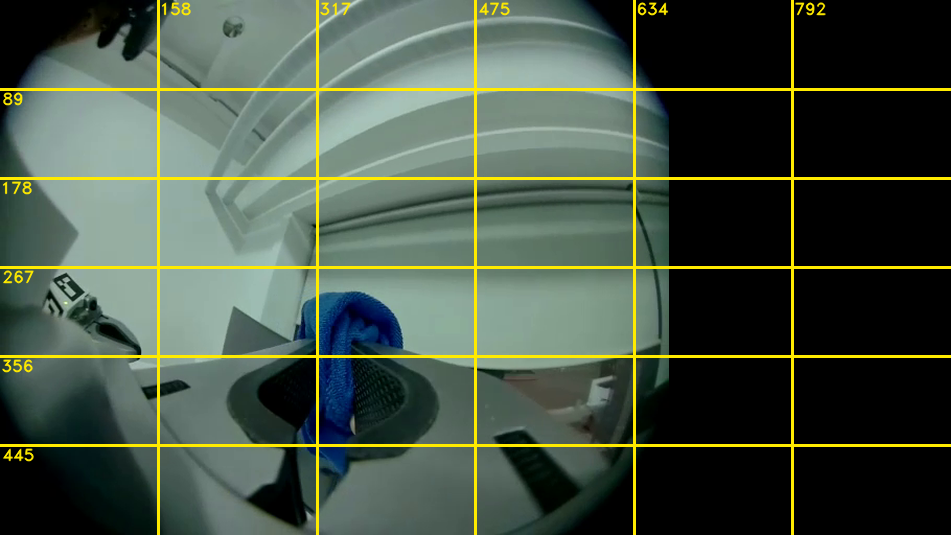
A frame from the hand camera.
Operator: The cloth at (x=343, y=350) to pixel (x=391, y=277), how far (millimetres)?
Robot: ~572 mm.
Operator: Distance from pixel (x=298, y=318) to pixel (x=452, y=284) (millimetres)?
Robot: ~797 mm.
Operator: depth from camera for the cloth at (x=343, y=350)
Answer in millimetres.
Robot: ~95 mm.
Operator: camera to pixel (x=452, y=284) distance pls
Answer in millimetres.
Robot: ~466 mm.
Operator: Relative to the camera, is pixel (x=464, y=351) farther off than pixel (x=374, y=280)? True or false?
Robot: False.
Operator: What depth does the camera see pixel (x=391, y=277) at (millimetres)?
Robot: ~620 mm.
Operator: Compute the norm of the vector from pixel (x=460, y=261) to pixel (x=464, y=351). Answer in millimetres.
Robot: ~298 mm.
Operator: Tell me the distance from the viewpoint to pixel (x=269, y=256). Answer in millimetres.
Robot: ~922 mm.
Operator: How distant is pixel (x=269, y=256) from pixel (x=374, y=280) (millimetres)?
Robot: ~637 mm.
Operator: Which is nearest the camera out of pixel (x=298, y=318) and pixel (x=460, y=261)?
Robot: Pixel (x=460, y=261).
